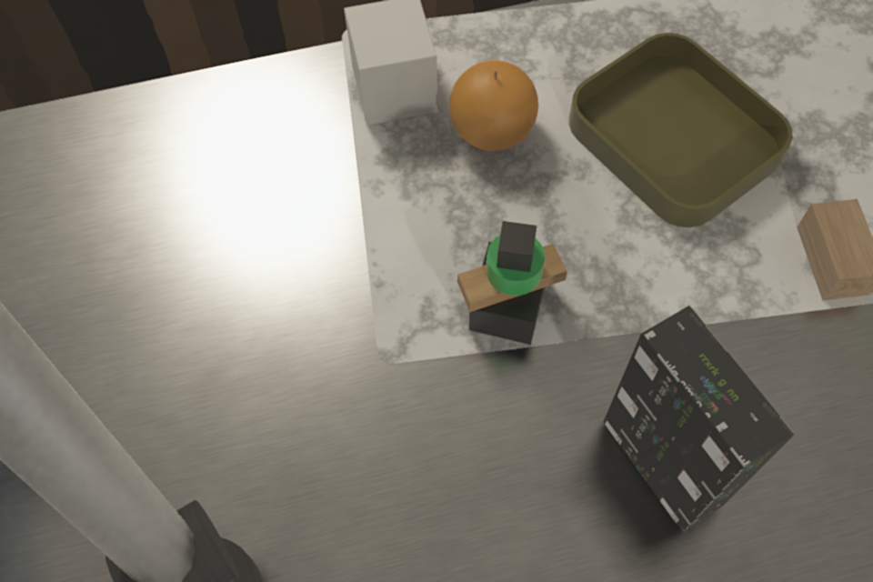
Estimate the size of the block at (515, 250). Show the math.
True span ≈ 3.5 cm
Edges: (513, 269), (519, 223)
Span in the image = √((519 - 513)² + (269 - 223)²) = 46 px
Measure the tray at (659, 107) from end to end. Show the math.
True span ≈ 17.4 cm
Edges: (611, 62), (748, 191)
Span in the image = √((748 - 611)² + (191 - 62)²) = 188 px
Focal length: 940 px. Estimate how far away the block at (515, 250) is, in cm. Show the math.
Distance from the camera = focal length × true span / span in the image = 940 × 3.5 / 46 = 71.5 cm
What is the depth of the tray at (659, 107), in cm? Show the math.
Distance from the camera = focal length × true span / span in the image = 940 × 17.4 / 188 = 87.0 cm
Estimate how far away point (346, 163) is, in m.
0.859
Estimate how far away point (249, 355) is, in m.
0.772
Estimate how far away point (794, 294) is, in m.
0.791
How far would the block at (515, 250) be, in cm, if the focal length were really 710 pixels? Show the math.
Distance from the camera = focal length × true span / span in the image = 710 × 3.5 / 46 = 54.0 cm
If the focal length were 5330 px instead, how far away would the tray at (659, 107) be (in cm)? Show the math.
Distance from the camera = focal length × true span / span in the image = 5330 × 17.4 / 188 = 493.3 cm
